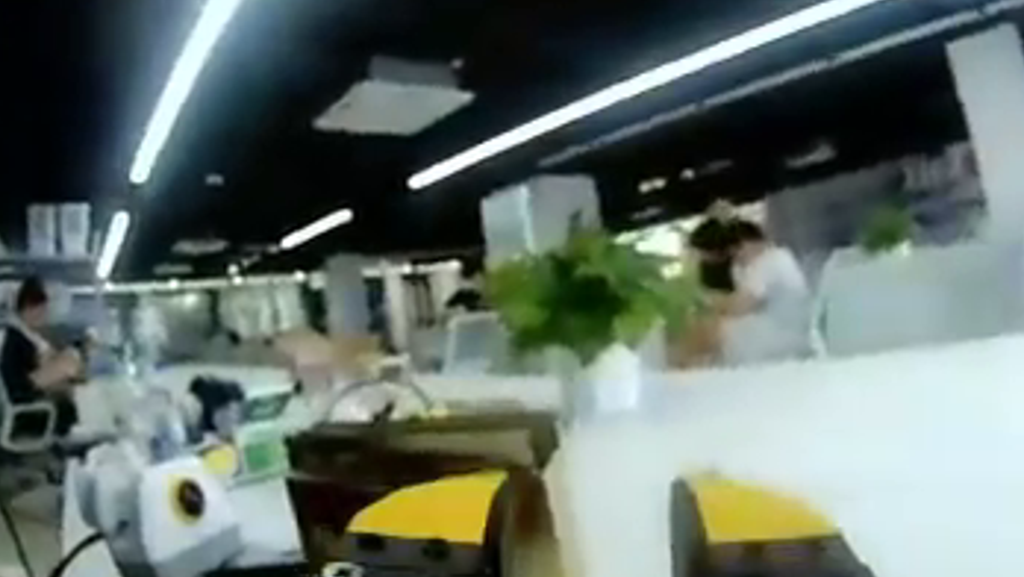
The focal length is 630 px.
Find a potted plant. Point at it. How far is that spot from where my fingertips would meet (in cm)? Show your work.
Where the fingertips would meet: pixel (631, 455), depth ≈ 12.8 cm
Potted plant: pixel (587, 298), depth ≈ 97.2 cm
Ahead = object depth - fingertip depth = 97.2 - 12.8 = 84.4 cm
Right of the fingertips ≈ 0.1 cm
Down from the fingertips ≈ 9.9 cm
Straight-line distance = √(ahead² + right² + down²) = √(84.4² + 0.1² + 9.9²) = 85.0 cm
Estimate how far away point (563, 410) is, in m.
1.075
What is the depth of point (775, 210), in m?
5.429
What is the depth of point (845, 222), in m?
5.138
